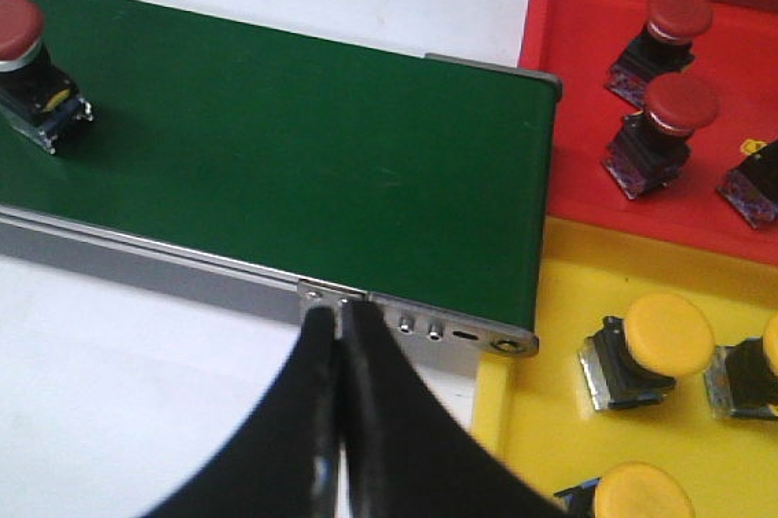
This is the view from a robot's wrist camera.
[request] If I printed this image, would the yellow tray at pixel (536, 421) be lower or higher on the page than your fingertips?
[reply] lower
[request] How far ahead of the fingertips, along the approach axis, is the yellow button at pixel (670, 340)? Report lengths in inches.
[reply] 6.0 in
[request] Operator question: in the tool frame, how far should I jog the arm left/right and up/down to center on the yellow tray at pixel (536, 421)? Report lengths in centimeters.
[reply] right by 9.7 cm, down by 16.9 cm
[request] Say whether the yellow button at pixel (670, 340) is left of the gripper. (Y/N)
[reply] N
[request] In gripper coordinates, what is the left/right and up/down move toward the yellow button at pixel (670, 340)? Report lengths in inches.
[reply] right by 5.4 in, down by 3.9 in
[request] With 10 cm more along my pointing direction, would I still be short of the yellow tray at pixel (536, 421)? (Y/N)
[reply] Y
